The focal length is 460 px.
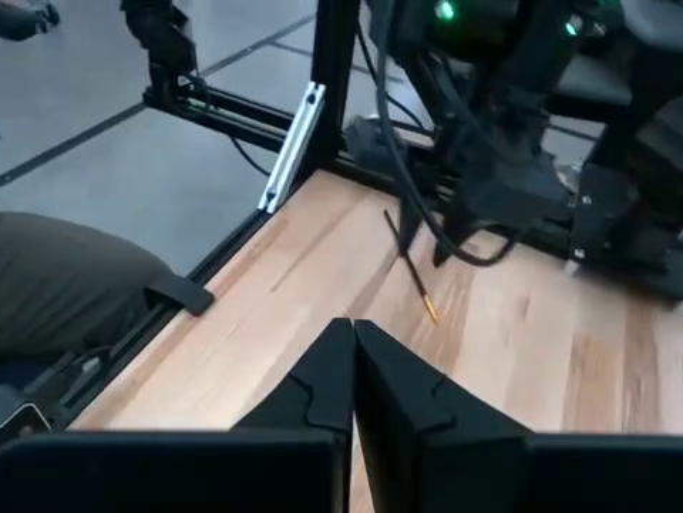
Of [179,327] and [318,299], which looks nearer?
[179,327]

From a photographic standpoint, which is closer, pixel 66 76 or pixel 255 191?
pixel 255 191

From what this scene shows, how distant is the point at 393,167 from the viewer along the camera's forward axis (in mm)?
308

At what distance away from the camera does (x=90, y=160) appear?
6.018ft

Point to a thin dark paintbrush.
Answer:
(407, 260)

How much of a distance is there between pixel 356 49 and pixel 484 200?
0.290 m

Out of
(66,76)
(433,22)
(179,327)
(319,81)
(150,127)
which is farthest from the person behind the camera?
(66,76)

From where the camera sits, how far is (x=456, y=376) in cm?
39.3

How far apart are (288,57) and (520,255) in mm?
2751

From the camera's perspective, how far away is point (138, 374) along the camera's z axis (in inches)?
13.87

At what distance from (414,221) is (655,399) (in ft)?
0.846

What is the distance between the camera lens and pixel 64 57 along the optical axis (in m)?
2.479

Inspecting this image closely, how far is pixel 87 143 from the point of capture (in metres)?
1.914

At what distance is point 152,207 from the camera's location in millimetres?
1676

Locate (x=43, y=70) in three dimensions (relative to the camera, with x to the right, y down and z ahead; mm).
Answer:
(-1590, -992, 2341)

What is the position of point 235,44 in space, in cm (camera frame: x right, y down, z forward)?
(-68.9, -136.9, 294.3)

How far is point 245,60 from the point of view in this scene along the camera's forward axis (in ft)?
9.196

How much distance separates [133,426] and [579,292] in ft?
1.426
